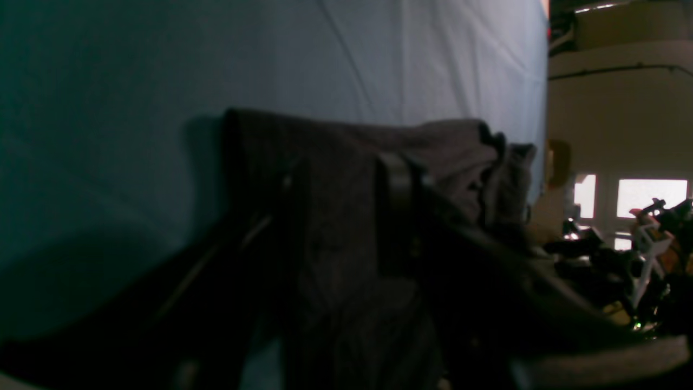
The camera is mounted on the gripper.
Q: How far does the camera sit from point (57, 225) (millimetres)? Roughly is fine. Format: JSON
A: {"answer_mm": 83}
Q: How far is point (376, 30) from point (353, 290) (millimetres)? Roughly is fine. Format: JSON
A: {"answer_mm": 176}
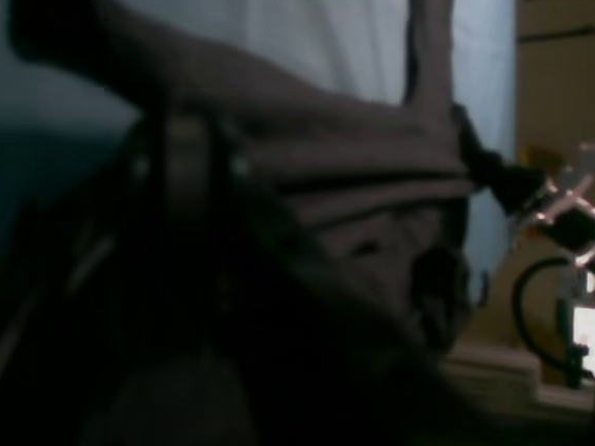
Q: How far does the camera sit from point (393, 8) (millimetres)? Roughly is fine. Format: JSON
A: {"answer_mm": 476}
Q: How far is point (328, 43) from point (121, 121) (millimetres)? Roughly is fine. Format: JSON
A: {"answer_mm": 206}
